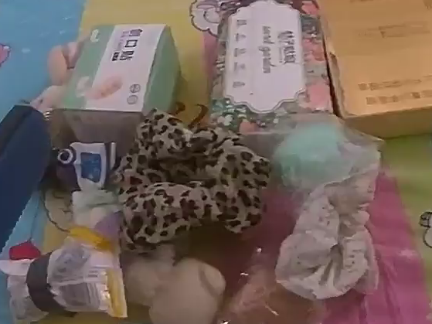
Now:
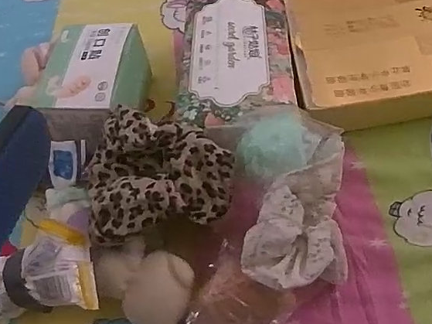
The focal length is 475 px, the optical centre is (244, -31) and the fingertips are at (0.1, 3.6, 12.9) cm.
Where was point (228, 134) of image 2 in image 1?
[264, 141]
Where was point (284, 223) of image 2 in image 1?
[321, 234]
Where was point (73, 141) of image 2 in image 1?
[103, 143]
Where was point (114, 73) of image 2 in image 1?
[147, 75]
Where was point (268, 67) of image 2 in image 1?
[304, 73]
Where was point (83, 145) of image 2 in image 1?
[113, 148]
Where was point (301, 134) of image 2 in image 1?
[339, 143]
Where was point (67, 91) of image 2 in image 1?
[98, 93]
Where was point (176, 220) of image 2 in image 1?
[210, 228]
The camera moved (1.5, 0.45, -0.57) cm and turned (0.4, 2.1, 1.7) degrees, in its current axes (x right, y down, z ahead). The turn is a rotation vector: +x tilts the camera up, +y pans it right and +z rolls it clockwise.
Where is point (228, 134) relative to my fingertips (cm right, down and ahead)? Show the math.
Match in image 1: (264, 141)
Lens distortion: too large to triangulate
Depth by eye ≈ 30.1 cm
Right of the camera ≈ -1.0 cm
Down from the camera ≈ 10.9 cm
Offset = (right, down, depth) − fingertips = (-1.0, 10.9, 30.1) − (0.1, 3.6, 12.9) = (-1.1, 7.3, 17.2) cm
Between the fingers? no
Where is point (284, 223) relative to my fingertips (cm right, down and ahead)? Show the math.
Match in image 1: (321, 234)
Lens distortion: too large to triangulate
Depth by eye ≈ 22.6 cm
Right of the camera ≈ 2.1 cm
Down from the camera ≈ 13.5 cm
Offset = (right, down, depth) − fingertips = (2.1, 13.5, 22.6) − (0.1, 3.6, 12.9) = (2.0, 9.9, 9.7) cm
Between the fingers? no
